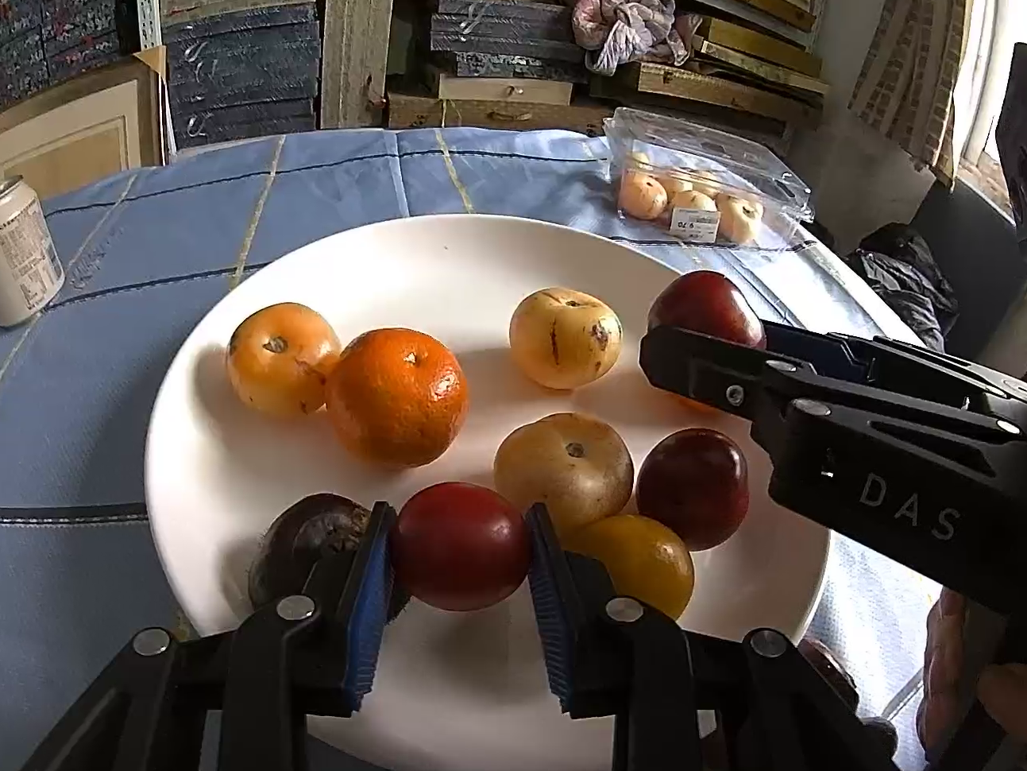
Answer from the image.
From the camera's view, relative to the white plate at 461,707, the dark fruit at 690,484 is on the right.
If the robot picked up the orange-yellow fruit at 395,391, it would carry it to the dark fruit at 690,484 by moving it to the right in the frame.
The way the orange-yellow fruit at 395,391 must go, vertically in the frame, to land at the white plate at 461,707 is down.
